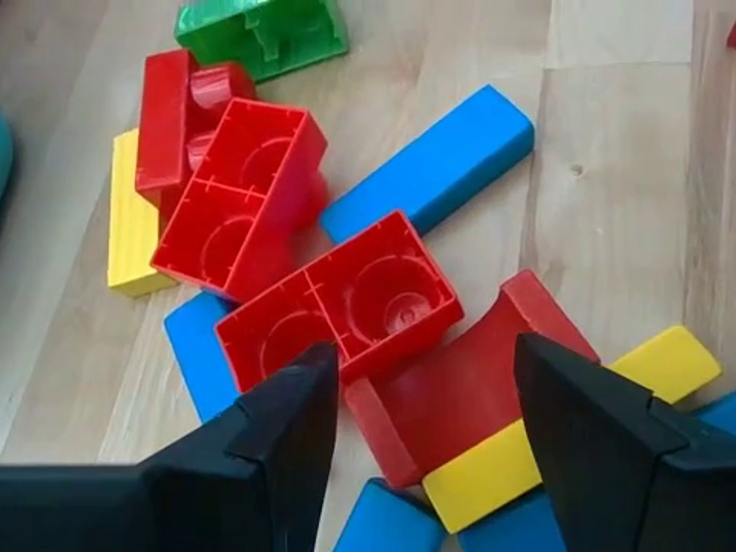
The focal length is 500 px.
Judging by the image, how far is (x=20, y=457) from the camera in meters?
0.19

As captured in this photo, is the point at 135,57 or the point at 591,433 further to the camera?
the point at 135,57

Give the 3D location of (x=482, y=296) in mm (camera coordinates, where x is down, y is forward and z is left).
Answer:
(7, 157, -36)

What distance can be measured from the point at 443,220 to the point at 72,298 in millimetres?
159

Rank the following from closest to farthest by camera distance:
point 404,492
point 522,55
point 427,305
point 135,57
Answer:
point 404,492, point 427,305, point 522,55, point 135,57

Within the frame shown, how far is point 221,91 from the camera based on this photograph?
0.627 ft

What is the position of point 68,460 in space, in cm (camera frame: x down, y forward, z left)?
(6.9, 18.4, 11.2)

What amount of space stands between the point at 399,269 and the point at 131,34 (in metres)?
0.21

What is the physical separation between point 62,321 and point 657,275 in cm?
22.3

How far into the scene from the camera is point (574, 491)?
77mm

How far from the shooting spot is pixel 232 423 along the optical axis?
2.67 inches

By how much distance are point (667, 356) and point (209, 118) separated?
6.85 inches

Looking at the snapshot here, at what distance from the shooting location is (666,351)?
0.12 metres

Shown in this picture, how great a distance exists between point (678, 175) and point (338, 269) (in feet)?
0.36

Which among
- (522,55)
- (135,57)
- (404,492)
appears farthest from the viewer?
(135,57)

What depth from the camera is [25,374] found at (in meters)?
0.20

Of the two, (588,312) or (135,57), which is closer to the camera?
(588,312)

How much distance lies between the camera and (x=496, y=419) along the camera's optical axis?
13.6 centimetres

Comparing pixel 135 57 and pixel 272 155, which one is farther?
pixel 135 57

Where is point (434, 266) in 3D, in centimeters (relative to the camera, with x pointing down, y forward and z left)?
(-0.3, 12.7, -1.7)

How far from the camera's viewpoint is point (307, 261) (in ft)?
0.59

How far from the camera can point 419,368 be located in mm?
148

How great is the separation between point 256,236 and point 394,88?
8.9 centimetres
